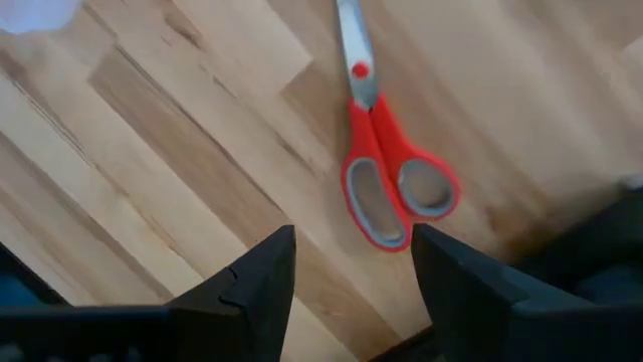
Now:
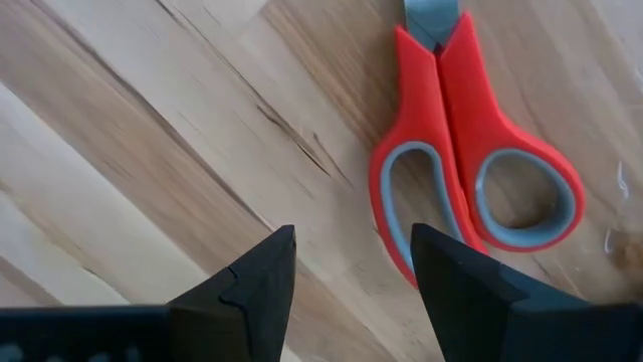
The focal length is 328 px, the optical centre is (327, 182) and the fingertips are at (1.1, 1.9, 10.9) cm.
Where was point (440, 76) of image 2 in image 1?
[372, 123]
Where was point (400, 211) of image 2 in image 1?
[359, 199]
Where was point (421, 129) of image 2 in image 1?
[365, 150]
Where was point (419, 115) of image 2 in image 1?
[362, 143]
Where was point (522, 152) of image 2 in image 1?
[422, 160]
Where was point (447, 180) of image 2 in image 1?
[383, 178]
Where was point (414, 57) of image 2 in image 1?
[358, 114]
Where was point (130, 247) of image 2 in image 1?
[199, 231]
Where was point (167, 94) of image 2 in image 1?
[229, 137]
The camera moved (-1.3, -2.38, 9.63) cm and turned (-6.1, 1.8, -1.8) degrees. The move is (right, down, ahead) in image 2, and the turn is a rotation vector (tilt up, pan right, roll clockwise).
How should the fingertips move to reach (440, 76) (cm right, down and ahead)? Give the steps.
In image 1: (372, 123)
Lens distortion: small
Without the rotation = (372, 123) rotated by (6.1, -1.8, 1.8) degrees = (365, 88)
Disparity in x = 365 − 440 = -75 px
Pixels from centre = 365 − 327 = 38 px
Depth = (focal length × move right − pixels from centre × move ahead) ÷ disparity = (328 × (-1.3) − 38 × 9.63) ÷ (-75) = (-426.4 − 365.94) ÷ (-75) = -792.34 ÷ (-75) = 10.6 cm
Right of the camera = (x − centre x) × depth ÷ focal length = (440 − 327) × 10.6 ÷ 328 = 3.7 cm
Down from the camera = (y − centre y) × depth ÷ focal length = (76 − 182) × 10.6 ÷ 328 = -3.4 cm
Offset = (right, down, depth) − fingertips = (3.7, -3.4, 10.6) − (1.1, 1.9, 10.9) = (2.6, -5.3, -0.3) cm
Between the fingers? no
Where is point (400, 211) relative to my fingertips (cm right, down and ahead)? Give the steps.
In image 1: (359, 199)
Lens distortion: small
Without the rotation = (359, 199) rotated by (6.1, -1.8, 1.8) degrees = (349, 165)
Disparity in x = 349 − 400 = -51 px
Pixels from centre = 349 − 327 = 22 px
Depth = (focal length × move right − pixels from centre × move ahead) ÷ disparity = (328 × (-1.3) − 22 × 9.63) ÷ (-51) = (-426.4 − 211.86) ÷ (-51) = -638.26 ÷ (-51) = 12.5 cm
Right of the camera = (x − centre x) × depth ÷ focal length = (400 − 327) × 12.5 ÷ 328 = 2.8 cm
Down from the camera = (y − centre y) × depth ÷ focal length = (211 − 182) × 12.5 ÷ 328 = 1.1 cm
Offset = (right, down, depth) − fingertips = (2.8, 1.1, 12.5) − (1.1, 1.9, 10.9) = (1.7, -0.8, 1.6) cm
Between the fingers? no
